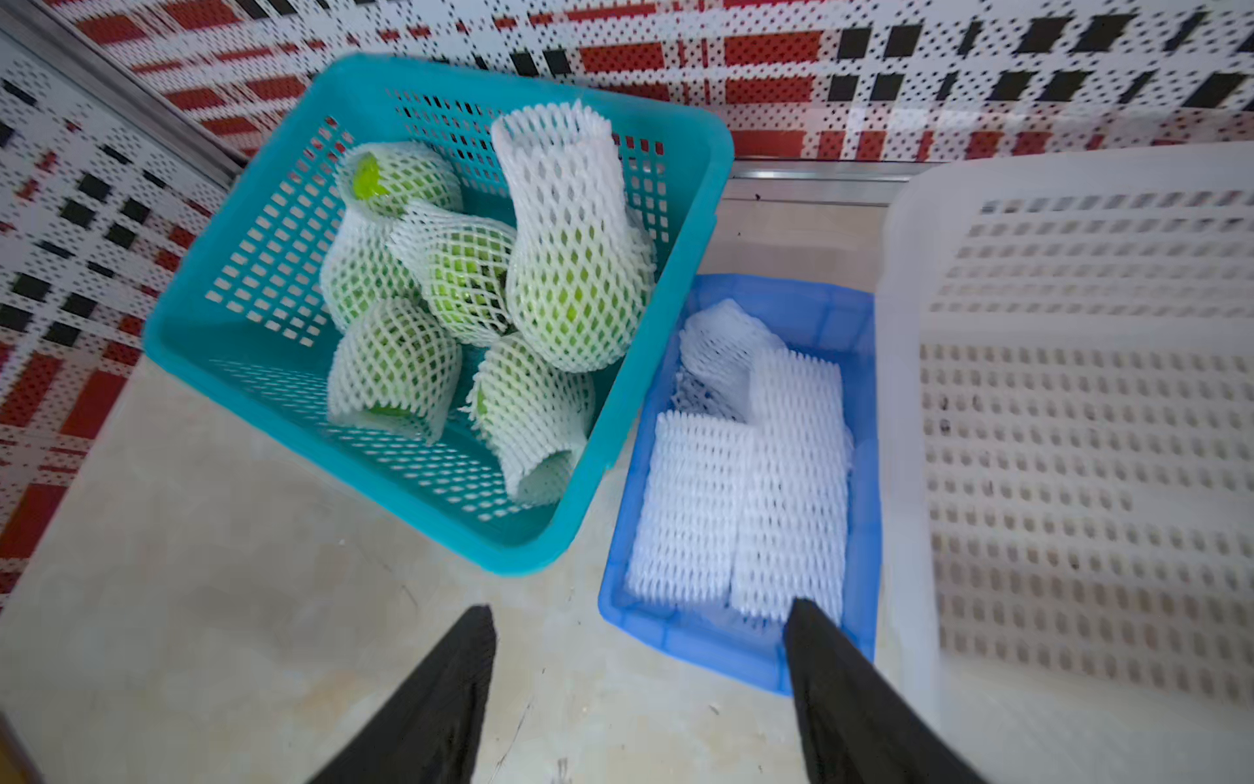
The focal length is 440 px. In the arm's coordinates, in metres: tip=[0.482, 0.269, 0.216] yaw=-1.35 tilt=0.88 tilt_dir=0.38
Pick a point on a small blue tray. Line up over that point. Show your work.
Small blue tray: pixel (677, 641)
Going straight down, the gripper lands at: (688, 606)
Offset right in the picture ≈ -0.004 m
Offset up in the picture ≈ -0.014 m
Picture right, in the arm's axes = (cos(yaw), sin(yaw)) = (cos(-1.35), sin(-1.35)) = (0.219, -0.976)
Picture up, in the arm's axes = (-sin(yaw), cos(yaw)) = (0.976, 0.219)
Move = offset right * picture right + offset up * picture up = -0.004 * (0.219, -0.976) + (-0.014) * (0.976, 0.219) = (-0.015, 0.001) m
Target = tip + move = (0.482, 0.269) + (-0.015, 0.001) = (0.467, 0.270) m
Distance to move = sqrt((-0.015)^2 + 0.001^2) = 0.015 m
Lined up to begin with (within 0.02 m)? 0.015 < 0.02, so yes
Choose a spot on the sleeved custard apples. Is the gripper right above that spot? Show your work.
Sleeved custard apples: pixel (576, 272)
Going straight down, the gripper lands at: (688, 606)
Offset right in the picture ≈ -0.040 m
Offset up in the picture ≈ 0.139 m
Picture right, in the arm's axes = (cos(yaw), sin(yaw)) = (cos(-1.35), sin(-1.35)) = (0.219, -0.976)
Picture up, in the arm's axes = (-sin(yaw), cos(yaw)) = (0.976, 0.219)
Move = offset right * picture right + offset up * picture up = -0.040 * (0.219, -0.976) + 0.139 * (0.976, 0.219) = (0.127, 0.069) m
Target = tip + move = (0.482, 0.269) + (0.127, 0.069) = (0.609, 0.338) m
Distance to move = sqrt(0.127^2 + 0.069^2) = 0.145 m
Lined up (within 0.02 m)? 0.145 >= 0.02, so no
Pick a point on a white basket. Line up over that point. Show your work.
White basket: pixel (1085, 406)
Going straight down, the gripper lands at: (688, 606)
Offset right in the picture ≈ 0.240 m
Offset up in the picture ≈ 0.103 m
Picture right, in the arm's axes = (cos(yaw), sin(yaw)) = (cos(-1.35), sin(-1.35)) = (0.219, -0.976)
Picture up, in the arm's axes = (-sin(yaw), cos(yaw)) = (0.976, 0.219)
Move = offset right * picture right + offset up * picture up = 0.240 * (0.219, -0.976) + 0.103 * (0.976, 0.219) = (0.153, -0.212) m
Target = tip + move = (0.482, 0.269) + (0.153, -0.212) = (0.635, 0.057) m
Distance to move = sqrt(0.153^2 + (-0.212)^2) = 0.261 m
Lined up to begin with (within 0.02 m)? 0.261 >= 0.02, so no
